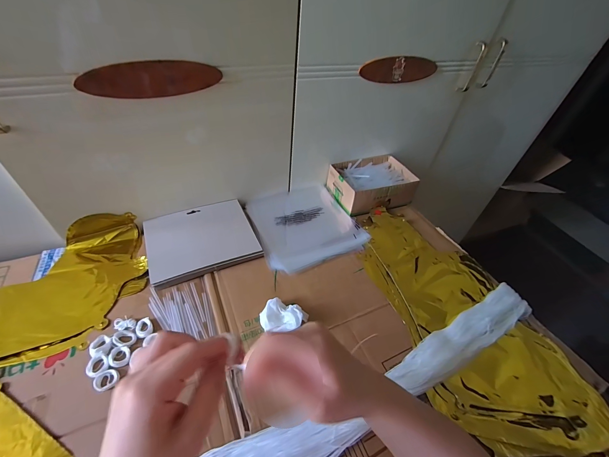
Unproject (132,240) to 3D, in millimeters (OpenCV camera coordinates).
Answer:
(-338, 23, 537)

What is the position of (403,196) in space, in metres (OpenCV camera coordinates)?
(0.238, -0.077, 0.660)

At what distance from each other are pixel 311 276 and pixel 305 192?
0.842 feet

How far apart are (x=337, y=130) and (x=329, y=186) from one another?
172 millimetres

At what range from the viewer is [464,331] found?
1.441ft

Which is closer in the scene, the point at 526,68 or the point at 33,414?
the point at 33,414

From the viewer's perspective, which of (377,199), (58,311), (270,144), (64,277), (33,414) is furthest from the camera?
(270,144)

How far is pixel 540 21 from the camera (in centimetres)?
100.2

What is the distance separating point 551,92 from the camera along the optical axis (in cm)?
92.4

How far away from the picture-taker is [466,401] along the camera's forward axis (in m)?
0.39

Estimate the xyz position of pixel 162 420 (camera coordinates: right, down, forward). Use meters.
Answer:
(-0.086, 0.116, 0.165)

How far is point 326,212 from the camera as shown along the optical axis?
0.64 meters

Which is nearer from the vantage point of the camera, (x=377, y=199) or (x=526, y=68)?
(x=377, y=199)

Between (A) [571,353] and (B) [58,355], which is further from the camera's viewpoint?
(A) [571,353]

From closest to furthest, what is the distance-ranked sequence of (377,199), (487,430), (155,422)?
(155,422) → (487,430) → (377,199)

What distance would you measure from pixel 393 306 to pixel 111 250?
530 mm

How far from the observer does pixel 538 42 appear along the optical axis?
1.00m

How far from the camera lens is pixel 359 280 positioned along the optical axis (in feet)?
1.70

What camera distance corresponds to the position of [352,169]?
27.25 inches

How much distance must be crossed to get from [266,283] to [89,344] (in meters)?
0.27

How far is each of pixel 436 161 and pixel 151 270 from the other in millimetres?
824

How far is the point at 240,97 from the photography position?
2.184ft

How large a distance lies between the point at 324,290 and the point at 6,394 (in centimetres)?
44.6
